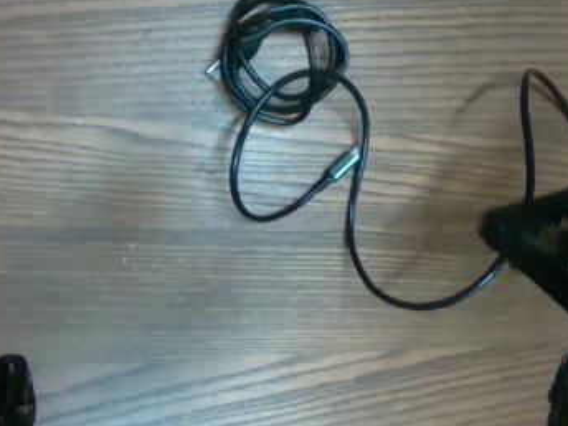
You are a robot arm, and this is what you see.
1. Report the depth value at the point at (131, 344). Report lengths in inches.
Estimated at 14.5 inches.
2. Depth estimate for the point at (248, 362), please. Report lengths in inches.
I'd estimate 15.1 inches.
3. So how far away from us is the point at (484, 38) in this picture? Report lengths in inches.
It's about 15.8 inches away.
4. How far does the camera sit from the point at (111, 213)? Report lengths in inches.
It's about 14.1 inches away.
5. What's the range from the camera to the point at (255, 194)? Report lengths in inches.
14.8 inches or so.
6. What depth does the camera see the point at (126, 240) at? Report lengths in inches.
Roughly 14.2 inches from the viewpoint.
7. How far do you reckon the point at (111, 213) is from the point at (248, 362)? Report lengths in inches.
Best guess: 5.5 inches.
